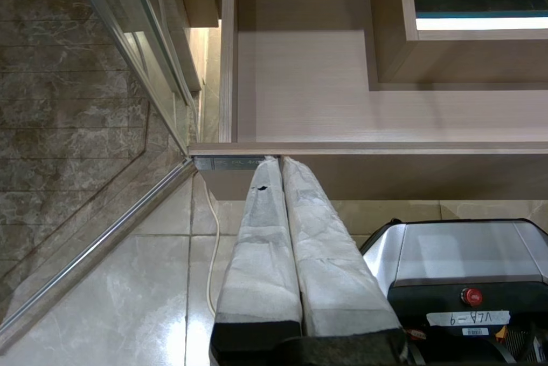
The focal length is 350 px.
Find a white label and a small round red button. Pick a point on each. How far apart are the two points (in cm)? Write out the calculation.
White label: pixel (476, 318), depth ≈ 54.0 cm
Small round red button: pixel (471, 295), depth ≈ 53.6 cm
Gap across the image ≈ 3.9 cm
Depth gap = 54.0 - 53.6 = 0.4 cm
Total distance = sqrt(gap across the image^2 + depth gap^2) = sqrt(3.9^2 + 0.4^2) = 3.9 cm
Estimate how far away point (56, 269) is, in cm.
77.6
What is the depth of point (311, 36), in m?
0.63
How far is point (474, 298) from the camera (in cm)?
53.6
